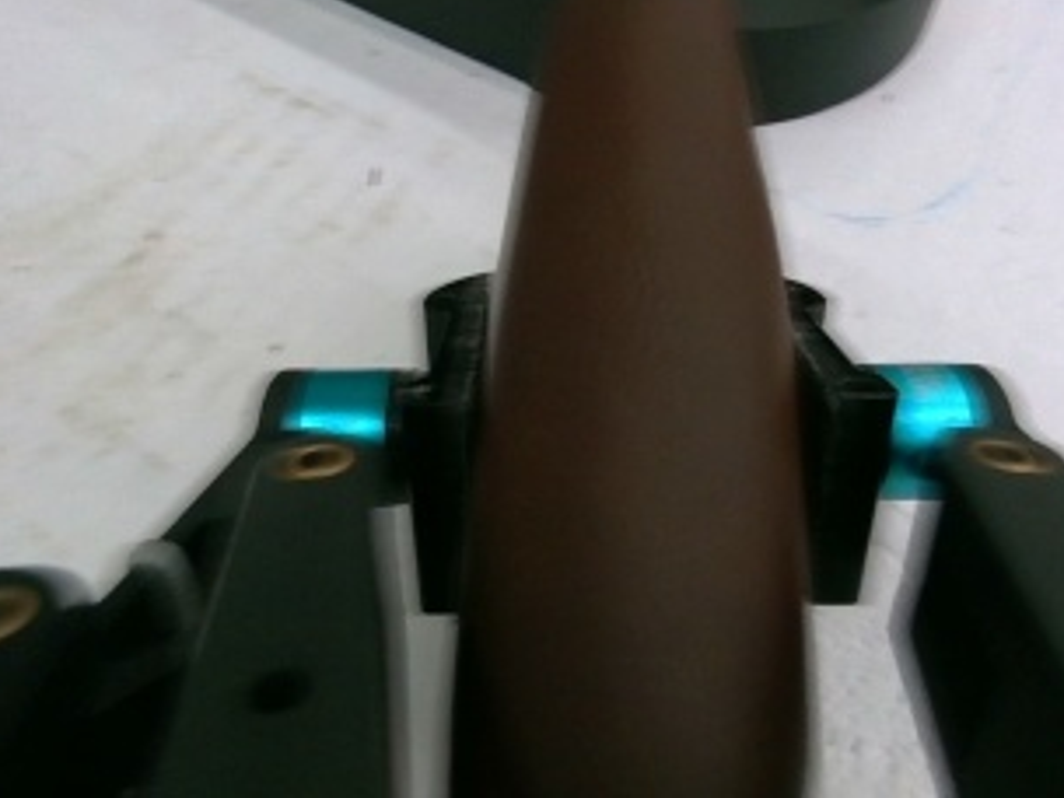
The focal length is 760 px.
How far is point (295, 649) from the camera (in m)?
0.055
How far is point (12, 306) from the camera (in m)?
0.170
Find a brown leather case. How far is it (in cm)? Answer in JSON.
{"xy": [631, 642], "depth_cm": 6.9}
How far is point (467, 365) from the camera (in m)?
0.094
